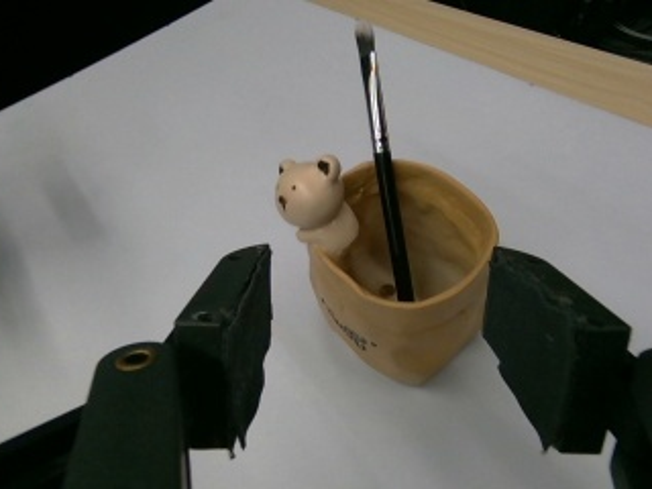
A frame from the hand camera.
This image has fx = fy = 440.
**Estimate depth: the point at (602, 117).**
11.7 inches

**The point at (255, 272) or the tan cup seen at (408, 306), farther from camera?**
the tan cup seen at (408, 306)

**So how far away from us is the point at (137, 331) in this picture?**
10.4 inches

